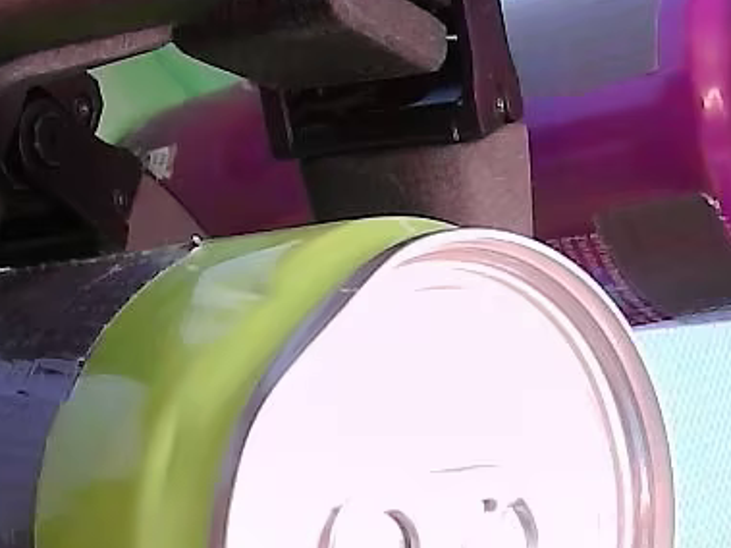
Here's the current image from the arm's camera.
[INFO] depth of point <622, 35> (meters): 0.173
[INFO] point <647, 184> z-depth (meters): 0.170
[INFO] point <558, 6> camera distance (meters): 0.187
